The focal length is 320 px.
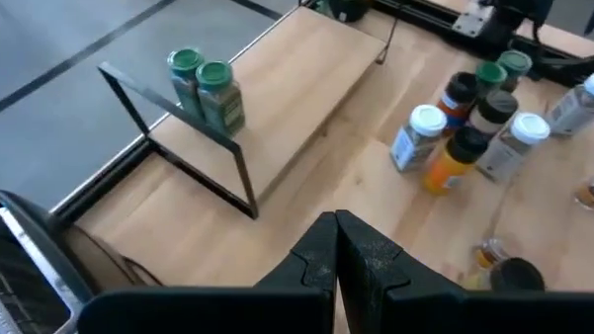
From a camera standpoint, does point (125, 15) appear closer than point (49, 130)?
No

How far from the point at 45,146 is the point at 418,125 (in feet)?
5.37

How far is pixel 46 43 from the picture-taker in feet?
5.83

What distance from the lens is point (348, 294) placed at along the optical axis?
0.09 metres

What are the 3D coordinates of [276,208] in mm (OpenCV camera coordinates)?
(-30, 59, 461)

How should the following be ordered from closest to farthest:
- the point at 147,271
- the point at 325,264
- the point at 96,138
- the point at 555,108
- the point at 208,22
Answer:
the point at 325,264
the point at 147,271
the point at 555,108
the point at 96,138
the point at 208,22

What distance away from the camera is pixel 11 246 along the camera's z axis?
297mm

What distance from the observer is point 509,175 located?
0.47m

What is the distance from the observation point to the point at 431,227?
17.70 inches

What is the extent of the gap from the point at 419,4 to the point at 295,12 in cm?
30.1

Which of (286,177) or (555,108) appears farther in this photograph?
(555,108)

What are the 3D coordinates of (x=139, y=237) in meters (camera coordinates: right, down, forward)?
(-0.213, 0.096, 0.435)

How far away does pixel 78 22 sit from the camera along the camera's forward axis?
1.88 metres

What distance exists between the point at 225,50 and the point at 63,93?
0.84 m

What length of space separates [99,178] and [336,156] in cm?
35.3

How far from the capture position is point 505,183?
1.607ft

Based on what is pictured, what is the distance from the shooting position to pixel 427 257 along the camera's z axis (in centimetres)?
42.7

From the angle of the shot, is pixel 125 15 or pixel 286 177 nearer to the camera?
pixel 286 177

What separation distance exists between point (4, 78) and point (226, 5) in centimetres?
124.7

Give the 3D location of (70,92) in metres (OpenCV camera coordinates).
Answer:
(-1.130, -0.372, 1.600)

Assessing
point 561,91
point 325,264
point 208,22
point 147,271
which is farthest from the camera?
point 208,22

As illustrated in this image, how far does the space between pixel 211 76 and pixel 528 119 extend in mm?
413

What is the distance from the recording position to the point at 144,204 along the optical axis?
46.1 cm
